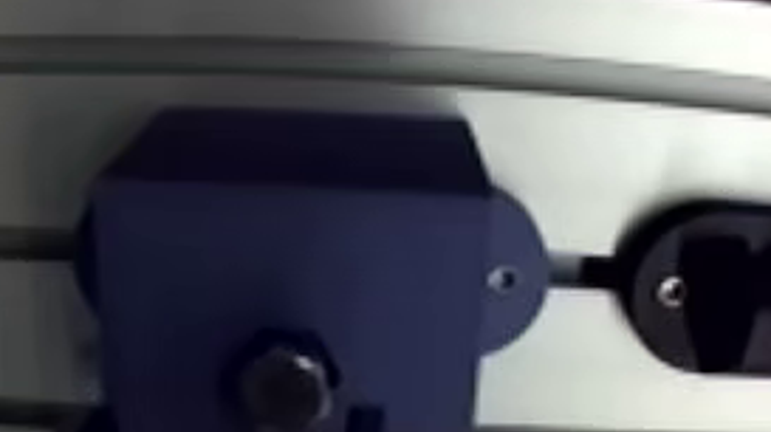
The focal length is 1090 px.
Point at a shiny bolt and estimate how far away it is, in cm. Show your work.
Location: (286, 393)
Edges: (247, 408), (326, 369)
Span in pixels = √((326 - 247)² + (408 - 369)²) = 88 px
True span ≈ 1.7 cm
Distance from the camera = focal length · true span / span in pixels = 1090 · 1.7 / 88 = 21.1 cm
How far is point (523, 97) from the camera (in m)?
0.26
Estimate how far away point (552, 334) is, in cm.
28.4
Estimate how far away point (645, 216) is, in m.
0.27
